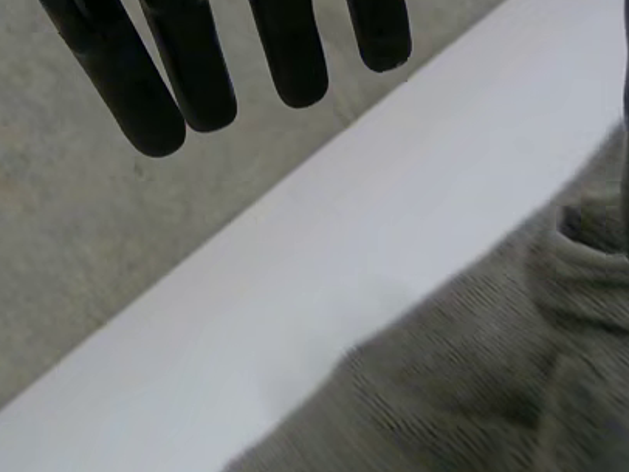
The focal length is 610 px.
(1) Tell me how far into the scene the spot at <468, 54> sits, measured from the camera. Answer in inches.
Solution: 23.9 in
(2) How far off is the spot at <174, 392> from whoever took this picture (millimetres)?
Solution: 434 mm
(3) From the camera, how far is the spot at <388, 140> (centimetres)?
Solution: 55.7 cm
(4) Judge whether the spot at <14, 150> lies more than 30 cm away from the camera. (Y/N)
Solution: Y
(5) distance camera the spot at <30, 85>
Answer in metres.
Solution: 0.546 m
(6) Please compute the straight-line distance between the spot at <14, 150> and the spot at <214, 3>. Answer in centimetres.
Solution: 22.6 cm
